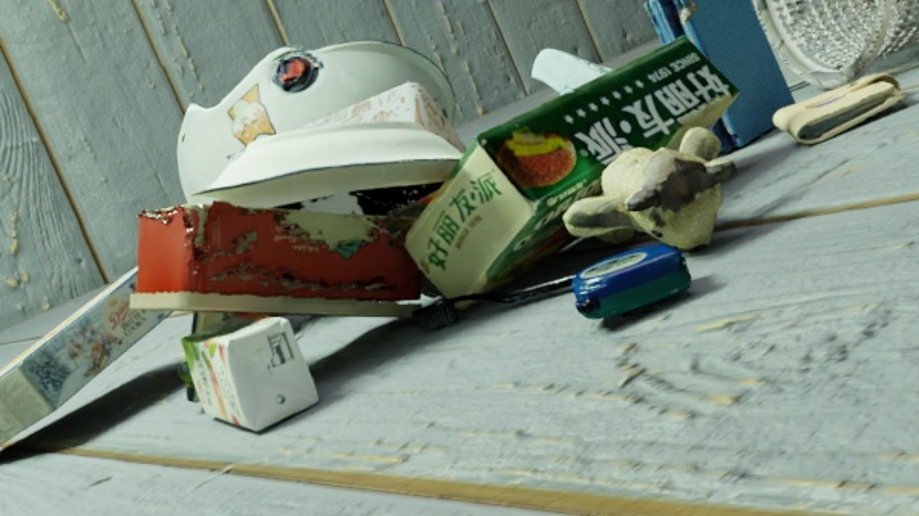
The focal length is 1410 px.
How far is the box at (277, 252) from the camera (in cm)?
87.6
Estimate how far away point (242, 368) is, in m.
0.792
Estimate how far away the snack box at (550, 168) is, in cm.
92.7
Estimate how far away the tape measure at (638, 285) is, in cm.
68.6
